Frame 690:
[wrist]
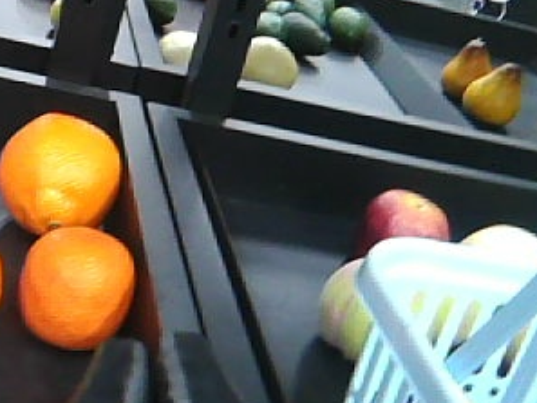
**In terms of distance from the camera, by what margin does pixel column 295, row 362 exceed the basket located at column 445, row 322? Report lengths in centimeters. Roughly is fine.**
Roughly 13 centimetres

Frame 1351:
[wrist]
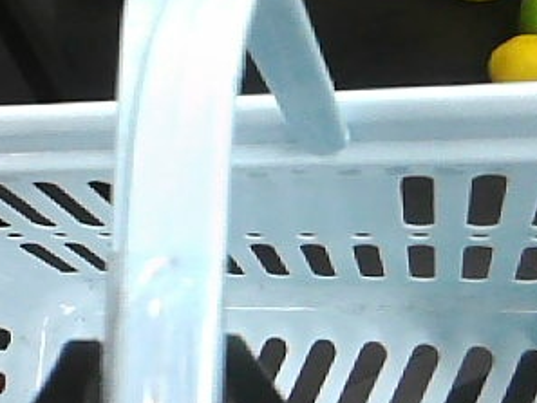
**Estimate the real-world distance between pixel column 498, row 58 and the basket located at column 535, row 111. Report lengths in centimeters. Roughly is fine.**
Roughly 54 centimetres

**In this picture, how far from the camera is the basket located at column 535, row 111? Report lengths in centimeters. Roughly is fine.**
Roughly 21 centimetres

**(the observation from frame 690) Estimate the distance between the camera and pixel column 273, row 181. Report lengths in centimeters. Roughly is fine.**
Roughly 85 centimetres

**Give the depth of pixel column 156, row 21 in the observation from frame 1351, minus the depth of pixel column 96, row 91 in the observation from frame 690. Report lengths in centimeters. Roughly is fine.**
-68 centimetres

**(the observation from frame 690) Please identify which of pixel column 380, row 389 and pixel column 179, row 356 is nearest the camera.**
Pixel column 179, row 356

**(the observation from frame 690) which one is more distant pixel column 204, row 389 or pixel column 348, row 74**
Pixel column 348, row 74

